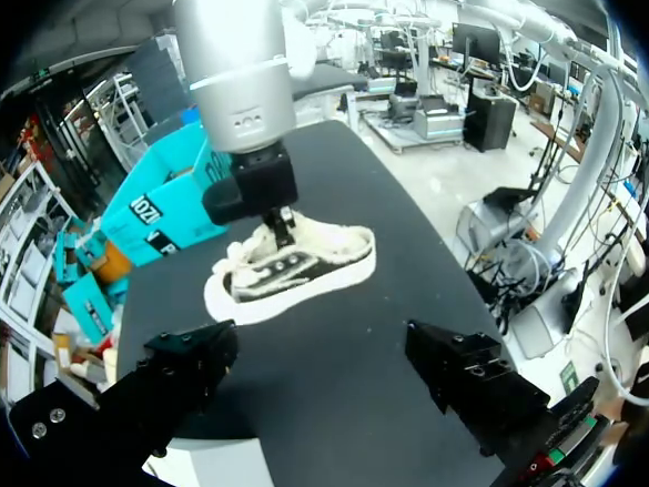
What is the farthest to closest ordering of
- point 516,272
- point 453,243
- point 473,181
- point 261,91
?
point 473,181 > point 453,243 > point 516,272 > point 261,91

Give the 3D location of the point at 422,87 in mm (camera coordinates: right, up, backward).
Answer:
(920, 1458, -1697)

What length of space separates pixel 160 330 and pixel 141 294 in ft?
0.41

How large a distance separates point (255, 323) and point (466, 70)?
242.1 centimetres

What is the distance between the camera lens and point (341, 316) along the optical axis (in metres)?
0.32

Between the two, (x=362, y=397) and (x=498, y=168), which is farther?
(x=498, y=168)

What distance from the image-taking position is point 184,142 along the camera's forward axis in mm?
620

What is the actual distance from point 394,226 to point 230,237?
1.043 ft

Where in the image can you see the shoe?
(292,270)

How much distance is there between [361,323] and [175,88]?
70.06 inches

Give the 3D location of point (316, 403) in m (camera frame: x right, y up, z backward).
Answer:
(-0.009, -0.200, -0.244)

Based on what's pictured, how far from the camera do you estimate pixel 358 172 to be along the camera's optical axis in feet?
1.69

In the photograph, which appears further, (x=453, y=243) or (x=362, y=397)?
(x=453, y=243)

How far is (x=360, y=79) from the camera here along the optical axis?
45.80 inches

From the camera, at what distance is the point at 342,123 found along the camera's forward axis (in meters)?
0.71

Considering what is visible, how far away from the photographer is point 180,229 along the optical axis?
16.23 inches

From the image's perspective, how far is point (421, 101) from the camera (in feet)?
5.27

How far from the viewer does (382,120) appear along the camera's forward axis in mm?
2143
